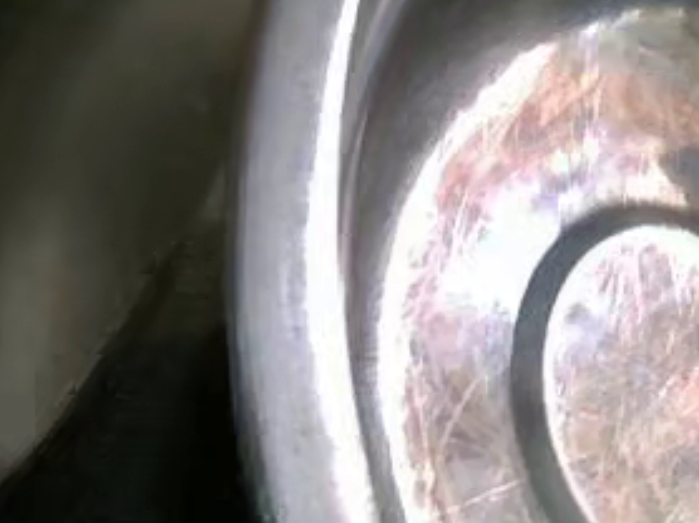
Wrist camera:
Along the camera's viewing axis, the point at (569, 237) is 5.1 in out.
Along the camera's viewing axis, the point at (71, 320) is 4.4 in out.
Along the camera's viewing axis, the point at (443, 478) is 4.5 in out.
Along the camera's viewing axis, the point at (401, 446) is 4.5 in out.
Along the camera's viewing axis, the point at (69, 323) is 4.4 in out.
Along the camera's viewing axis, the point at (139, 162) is 4.7 in out.
